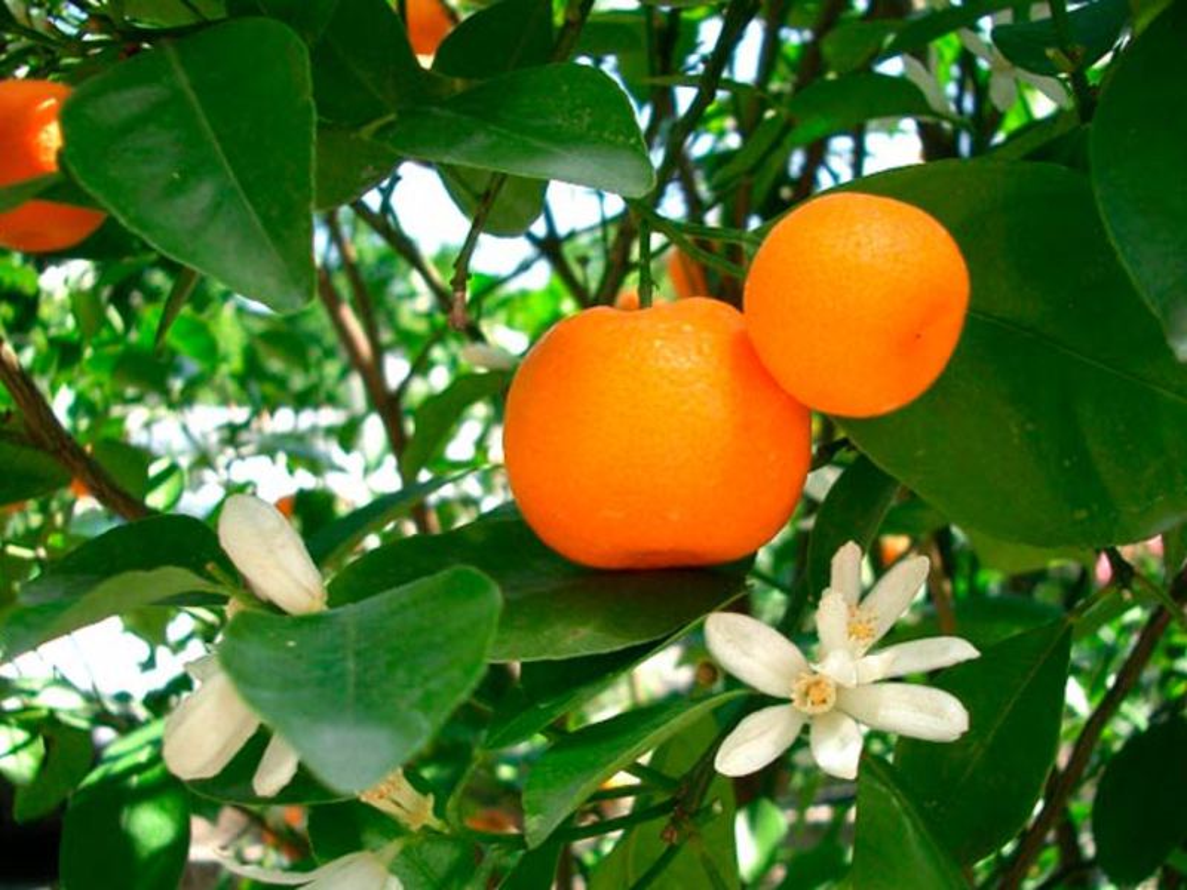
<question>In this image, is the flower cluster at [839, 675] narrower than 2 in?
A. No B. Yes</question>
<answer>B. Yes</answer>
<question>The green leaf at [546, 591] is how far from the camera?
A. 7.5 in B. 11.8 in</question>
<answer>B. 11.8 in</answer>
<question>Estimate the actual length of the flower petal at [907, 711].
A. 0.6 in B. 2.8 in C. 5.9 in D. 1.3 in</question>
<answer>A. 0.6 in</answer>
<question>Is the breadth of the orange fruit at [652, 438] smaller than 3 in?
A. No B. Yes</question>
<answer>B. Yes</answer>
